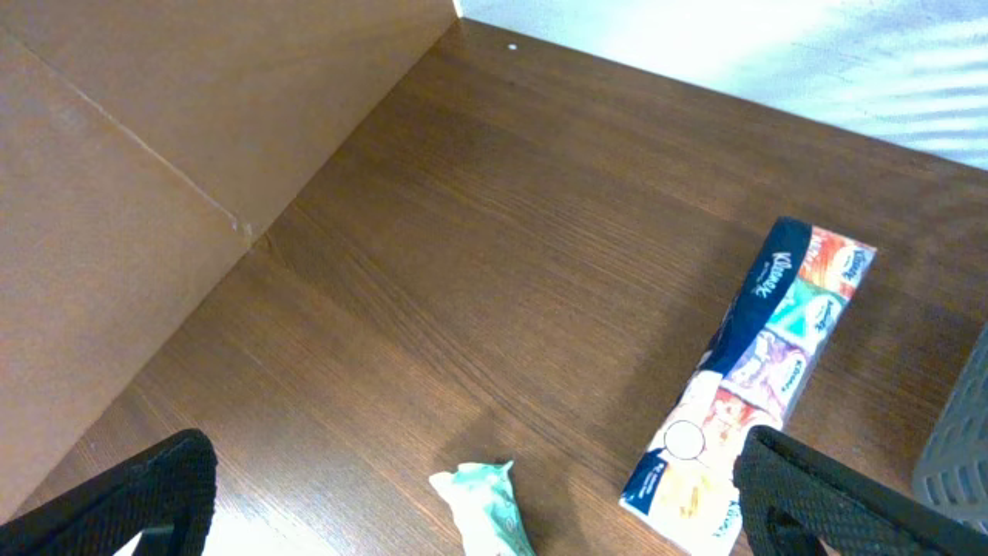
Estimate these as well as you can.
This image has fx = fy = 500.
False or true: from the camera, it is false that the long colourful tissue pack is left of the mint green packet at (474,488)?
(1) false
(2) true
2
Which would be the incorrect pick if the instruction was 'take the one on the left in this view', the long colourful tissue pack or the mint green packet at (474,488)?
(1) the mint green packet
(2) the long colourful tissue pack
2
